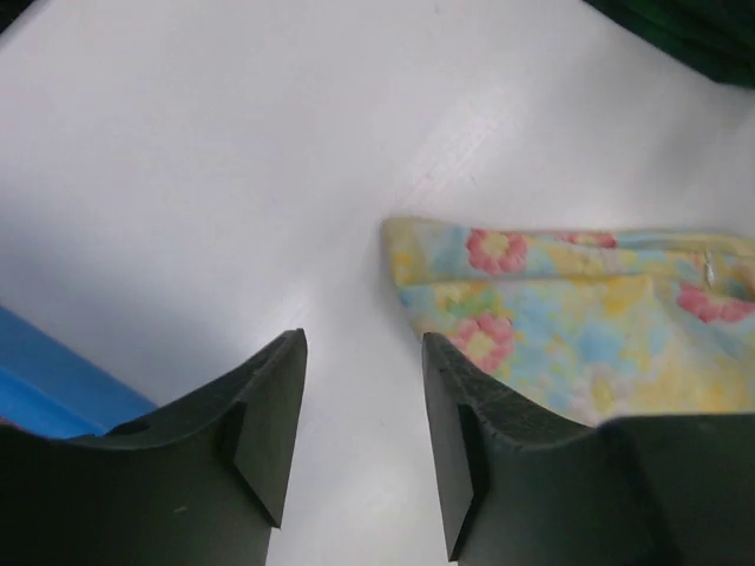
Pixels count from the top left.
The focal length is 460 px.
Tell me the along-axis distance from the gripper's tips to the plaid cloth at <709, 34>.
259 millimeters
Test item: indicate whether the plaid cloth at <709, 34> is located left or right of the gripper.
Right
